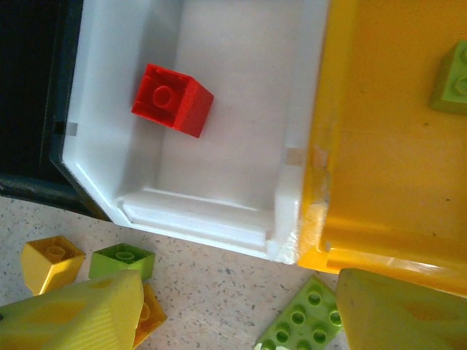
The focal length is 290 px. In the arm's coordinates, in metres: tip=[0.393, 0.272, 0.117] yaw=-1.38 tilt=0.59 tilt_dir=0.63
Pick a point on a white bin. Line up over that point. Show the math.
White bin: pixel (219, 211)
Where the gripper would land: (270, 251)
Gap right in the image ≈ -0.030 m
Gap up in the image ≈ 0.020 m
Image right, in the arm's axes = (cos(yaw), sin(yaw)) = (cos(-1.38), sin(-1.38)) = (0.190, -0.982)
Image up, in the arm's axes = (-sin(yaw), cos(yaw)) = (0.982, 0.190)
Move = gap right × image right + gap up × image up = -0.030 × (0.190, -0.982) + 0.020 × (0.982, 0.190) = (0.014, 0.033) m
Goal = tip + move = (0.393, 0.272) + (0.014, 0.033) = (0.407, 0.305) m
Length of the move = √(0.014² + 0.033²) = 0.036 m
Lined up already (within 0.02 m)? 0.036 ≥ 0.02, so no
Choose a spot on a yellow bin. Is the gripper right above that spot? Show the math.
Yellow bin: pixel (379, 160)
Where the gripper would land: (270, 251)
Gap right in the image ≈ 0.061 m
Gap up in the image ≈ 0.049 m
Image right, in the arm's axes = (cos(yaw), sin(yaw)) = (cos(-1.38), sin(-1.38)) = (0.190, -0.982)
Image up, in the arm's axes = (-sin(yaw), cos(yaw)) = (0.982, 0.190)
Move = gap right × image right + gap up × image up = 0.061 × (0.190, -0.982) + 0.049 × (0.982, 0.190) = (0.060, -0.051) m
Goal = tip + move = (0.393, 0.272) + (0.060, -0.051) = (0.453, 0.221) m
Length of the move = √(0.060² + (-0.051)²) = 0.079 m
Lined up (within 0.02 m)? 0.079 ≥ 0.02, so no
